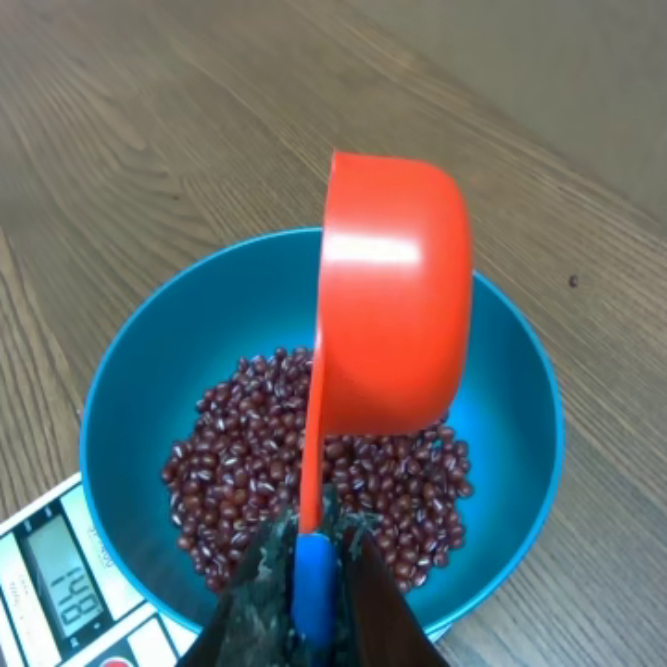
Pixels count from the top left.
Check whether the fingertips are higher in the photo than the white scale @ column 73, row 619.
yes
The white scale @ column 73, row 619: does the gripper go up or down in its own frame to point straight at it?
down
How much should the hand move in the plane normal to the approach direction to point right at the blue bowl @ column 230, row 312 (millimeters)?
46 mm left, then 34 mm down
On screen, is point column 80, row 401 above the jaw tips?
yes
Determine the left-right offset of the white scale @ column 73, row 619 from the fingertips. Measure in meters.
0.109 m left
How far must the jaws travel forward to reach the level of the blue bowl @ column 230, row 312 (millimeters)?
180 mm
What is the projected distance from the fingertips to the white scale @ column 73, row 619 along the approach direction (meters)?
0.106 m
